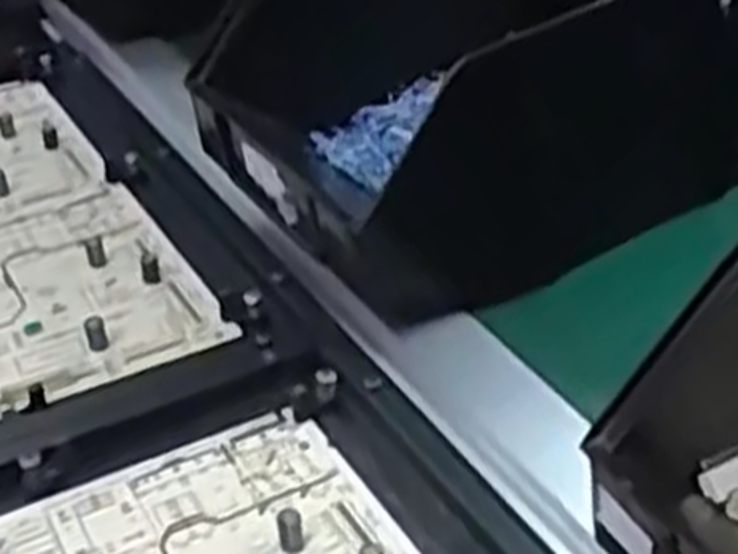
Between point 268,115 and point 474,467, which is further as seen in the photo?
point 268,115

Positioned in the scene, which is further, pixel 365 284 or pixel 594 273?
pixel 594 273

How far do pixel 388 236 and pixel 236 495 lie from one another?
0.108m

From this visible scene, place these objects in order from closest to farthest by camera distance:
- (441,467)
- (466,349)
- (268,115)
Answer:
(441,467)
(466,349)
(268,115)

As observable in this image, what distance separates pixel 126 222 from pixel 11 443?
0.542 feet

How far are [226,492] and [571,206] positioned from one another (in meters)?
0.177

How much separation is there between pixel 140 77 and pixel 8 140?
118mm

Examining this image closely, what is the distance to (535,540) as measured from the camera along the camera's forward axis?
0.420 meters

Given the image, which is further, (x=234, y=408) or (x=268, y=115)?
(x=268, y=115)

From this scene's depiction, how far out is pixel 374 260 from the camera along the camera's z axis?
47.0cm

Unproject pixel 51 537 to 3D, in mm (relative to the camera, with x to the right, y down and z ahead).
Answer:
(-108, 89, 430)

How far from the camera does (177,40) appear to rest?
75.8 cm

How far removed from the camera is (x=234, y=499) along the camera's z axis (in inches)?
17.47

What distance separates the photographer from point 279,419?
477 mm

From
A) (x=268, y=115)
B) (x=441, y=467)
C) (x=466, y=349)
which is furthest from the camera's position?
(x=268, y=115)

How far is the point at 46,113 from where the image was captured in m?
0.705

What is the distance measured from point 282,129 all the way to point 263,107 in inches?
0.65

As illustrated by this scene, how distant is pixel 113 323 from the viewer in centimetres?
52.8

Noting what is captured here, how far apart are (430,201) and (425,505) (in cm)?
10.9

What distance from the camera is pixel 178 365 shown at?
19.89 inches

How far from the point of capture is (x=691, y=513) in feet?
1.227

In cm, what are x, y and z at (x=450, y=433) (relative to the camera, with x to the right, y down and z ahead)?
(3.0, 5.7, 46.6)

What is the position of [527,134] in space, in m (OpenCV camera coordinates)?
(0.059, -0.053, 0.470)
